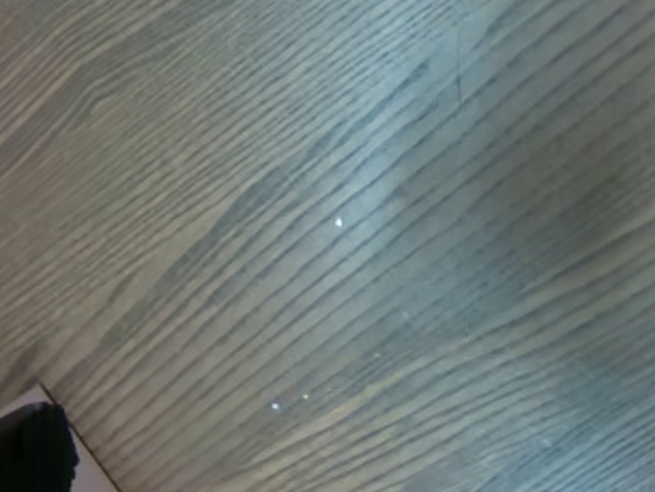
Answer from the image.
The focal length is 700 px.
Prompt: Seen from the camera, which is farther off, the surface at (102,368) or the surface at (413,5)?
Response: the surface at (102,368)

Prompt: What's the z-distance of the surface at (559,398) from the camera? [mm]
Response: 349 mm

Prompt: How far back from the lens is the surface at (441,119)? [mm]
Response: 334 mm

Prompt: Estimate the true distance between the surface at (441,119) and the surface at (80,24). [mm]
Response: 194 mm

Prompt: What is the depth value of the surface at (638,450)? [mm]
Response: 345 mm

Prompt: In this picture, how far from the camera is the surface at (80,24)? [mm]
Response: 367 mm

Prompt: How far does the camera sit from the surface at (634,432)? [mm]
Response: 344 mm

